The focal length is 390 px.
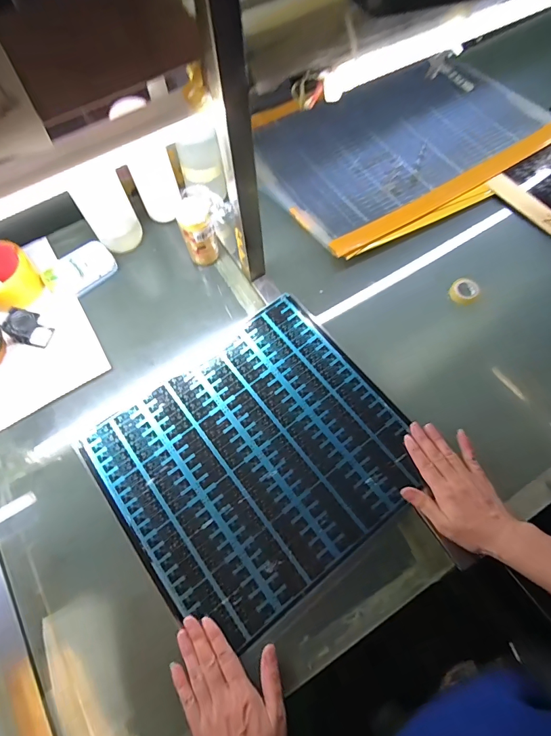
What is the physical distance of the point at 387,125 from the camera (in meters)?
0.800

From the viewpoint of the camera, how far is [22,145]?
1.090ft

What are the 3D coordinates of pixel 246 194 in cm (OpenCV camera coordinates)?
(-3.6, -21.8, 49.0)

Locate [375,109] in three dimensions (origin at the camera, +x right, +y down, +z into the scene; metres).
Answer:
(0.211, -0.545, 0.824)

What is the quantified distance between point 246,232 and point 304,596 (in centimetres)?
47.3

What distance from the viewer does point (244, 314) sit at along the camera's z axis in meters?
0.627

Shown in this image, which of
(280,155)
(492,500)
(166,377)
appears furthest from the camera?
(280,155)

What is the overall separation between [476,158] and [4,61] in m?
0.755

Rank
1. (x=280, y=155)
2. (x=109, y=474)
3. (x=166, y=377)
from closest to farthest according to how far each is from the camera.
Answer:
(x=109, y=474) < (x=166, y=377) < (x=280, y=155)

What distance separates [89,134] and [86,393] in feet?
1.139

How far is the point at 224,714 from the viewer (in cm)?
40.3

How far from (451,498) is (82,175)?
662 millimetres

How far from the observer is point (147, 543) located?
49.3cm

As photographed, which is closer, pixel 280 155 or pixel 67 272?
pixel 67 272

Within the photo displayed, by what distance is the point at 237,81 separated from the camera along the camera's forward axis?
368mm

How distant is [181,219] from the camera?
1.913 feet

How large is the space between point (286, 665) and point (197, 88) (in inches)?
24.48

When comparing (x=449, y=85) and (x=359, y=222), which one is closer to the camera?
(x=359, y=222)

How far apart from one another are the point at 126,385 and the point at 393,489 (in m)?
0.405

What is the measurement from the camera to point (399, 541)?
48.9 cm

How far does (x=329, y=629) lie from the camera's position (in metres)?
0.453

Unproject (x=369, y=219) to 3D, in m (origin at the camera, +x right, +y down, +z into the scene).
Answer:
(0.167, -0.261, 0.689)
